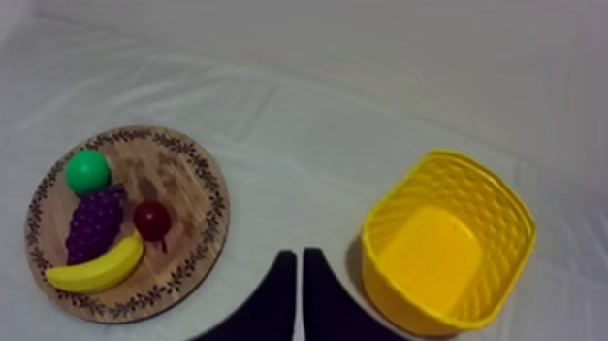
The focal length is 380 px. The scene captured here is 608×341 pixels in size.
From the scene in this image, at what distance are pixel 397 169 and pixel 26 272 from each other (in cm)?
56.2

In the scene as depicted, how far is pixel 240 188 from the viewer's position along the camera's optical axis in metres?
0.514

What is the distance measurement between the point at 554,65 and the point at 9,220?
0.872m

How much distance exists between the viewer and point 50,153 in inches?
20.13

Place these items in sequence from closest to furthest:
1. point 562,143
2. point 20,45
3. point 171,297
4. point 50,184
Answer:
1. point 171,297
2. point 50,184
3. point 562,143
4. point 20,45

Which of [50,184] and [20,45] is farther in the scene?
[20,45]

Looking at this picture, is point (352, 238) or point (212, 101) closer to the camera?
point (352, 238)

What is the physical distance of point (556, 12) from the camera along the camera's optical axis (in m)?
0.431

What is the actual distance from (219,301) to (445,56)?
19.12 inches

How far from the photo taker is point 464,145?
24.25 inches

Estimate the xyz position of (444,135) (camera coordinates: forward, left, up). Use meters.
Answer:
(0.623, -0.244, 0.061)

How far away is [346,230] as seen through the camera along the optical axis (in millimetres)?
494

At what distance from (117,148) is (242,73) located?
0.259 meters

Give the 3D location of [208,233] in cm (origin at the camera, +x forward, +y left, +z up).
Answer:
(45.9, 12.0, -7.9)

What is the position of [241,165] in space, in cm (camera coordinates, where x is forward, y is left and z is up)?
(53.8, 8.9, 0.7)

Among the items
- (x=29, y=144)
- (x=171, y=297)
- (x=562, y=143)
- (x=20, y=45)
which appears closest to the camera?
(x=171, y=297)

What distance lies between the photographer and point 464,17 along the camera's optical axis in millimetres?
498

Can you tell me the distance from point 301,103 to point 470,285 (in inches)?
15.35

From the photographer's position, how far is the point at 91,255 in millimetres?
401

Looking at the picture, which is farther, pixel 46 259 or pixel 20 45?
pixel 20 45

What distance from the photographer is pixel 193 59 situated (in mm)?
668

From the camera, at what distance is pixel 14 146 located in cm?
50.8

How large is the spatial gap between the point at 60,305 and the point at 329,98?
0.523 meters
